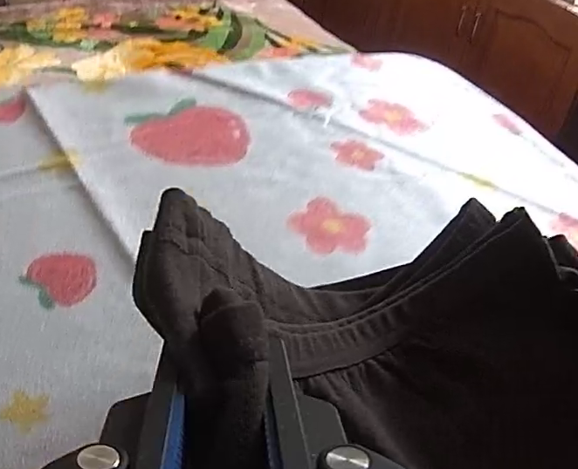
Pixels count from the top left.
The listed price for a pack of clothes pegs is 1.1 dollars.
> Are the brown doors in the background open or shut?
Shut
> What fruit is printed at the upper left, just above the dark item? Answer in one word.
Strawberry
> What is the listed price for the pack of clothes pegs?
The pack of clothes pegs is listed at 1.1 dollars.
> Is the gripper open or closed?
Closed on dark fabric
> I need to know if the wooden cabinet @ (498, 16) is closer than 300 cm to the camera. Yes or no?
Yes.
